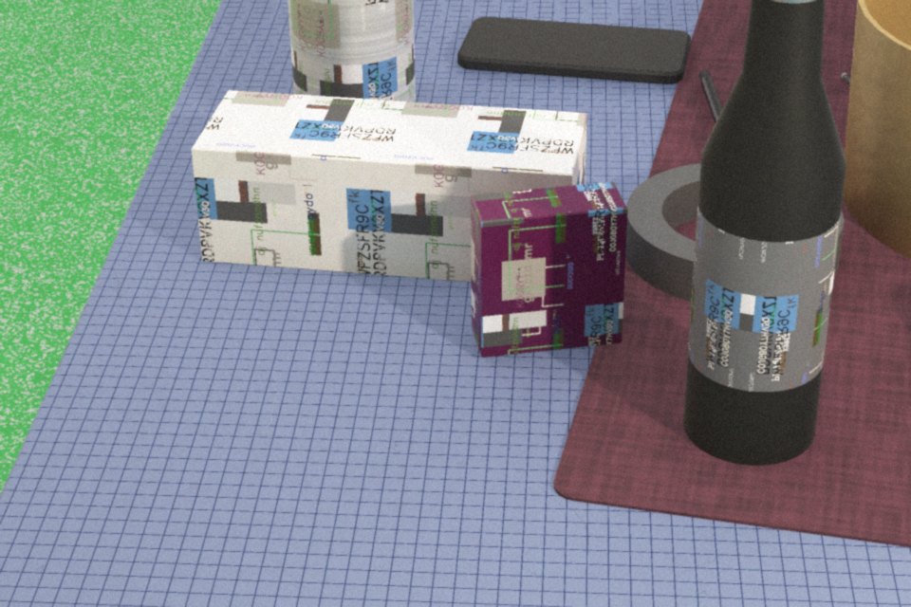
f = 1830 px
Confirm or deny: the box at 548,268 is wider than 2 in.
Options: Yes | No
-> Yes
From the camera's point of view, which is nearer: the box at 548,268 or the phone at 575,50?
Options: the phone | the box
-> the box
